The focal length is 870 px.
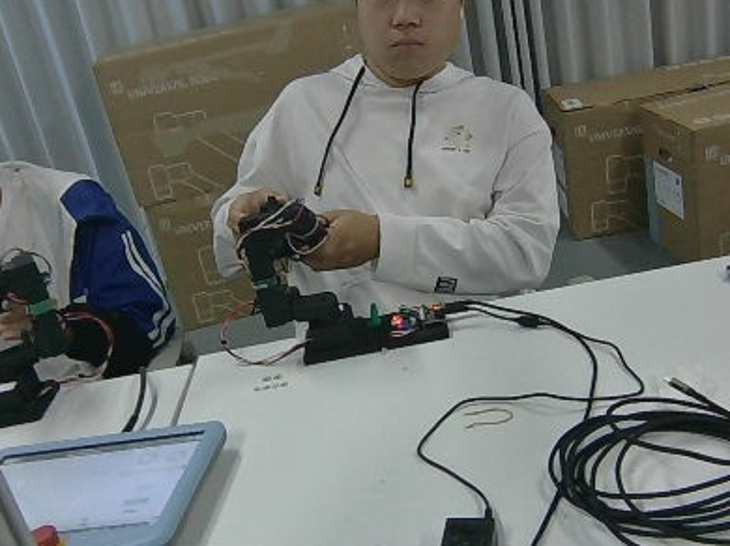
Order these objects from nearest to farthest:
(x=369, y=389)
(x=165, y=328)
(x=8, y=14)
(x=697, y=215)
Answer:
(x=369, y=389) < (x=165, y=328) < (x=697, y=215) < (x=8, y=14)

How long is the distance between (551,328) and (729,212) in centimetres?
171.6

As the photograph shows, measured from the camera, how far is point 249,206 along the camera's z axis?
1.320 meters

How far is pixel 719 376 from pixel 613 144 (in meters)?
2.117

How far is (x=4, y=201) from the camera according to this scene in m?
1.446

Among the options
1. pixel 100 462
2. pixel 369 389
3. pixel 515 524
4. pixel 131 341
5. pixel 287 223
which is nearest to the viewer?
pixel 515 524

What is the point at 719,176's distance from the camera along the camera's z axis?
2.530m

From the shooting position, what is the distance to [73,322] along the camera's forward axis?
1.285 meters

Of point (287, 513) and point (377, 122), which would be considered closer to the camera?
point (287, 513)

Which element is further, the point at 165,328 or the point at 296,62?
the point at 296,62

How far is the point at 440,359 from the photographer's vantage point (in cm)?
108.9

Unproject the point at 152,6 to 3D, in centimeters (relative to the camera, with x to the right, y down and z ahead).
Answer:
(-75.6, -95.0, 314.1)

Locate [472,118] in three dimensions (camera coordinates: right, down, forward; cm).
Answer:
(17.5, -25.1, 141.7)

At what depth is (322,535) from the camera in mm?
834

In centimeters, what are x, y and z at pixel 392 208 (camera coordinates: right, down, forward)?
(4.4, -10.4, 139.8)

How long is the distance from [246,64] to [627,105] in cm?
125.5

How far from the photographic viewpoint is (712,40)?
3.214 metres

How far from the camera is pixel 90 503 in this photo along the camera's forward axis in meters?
0.907

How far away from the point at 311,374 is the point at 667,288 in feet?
1.567

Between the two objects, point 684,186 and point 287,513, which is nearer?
point 287,513

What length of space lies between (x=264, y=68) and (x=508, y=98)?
1.504 meters

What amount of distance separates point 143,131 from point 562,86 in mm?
1503

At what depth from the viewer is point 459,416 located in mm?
969
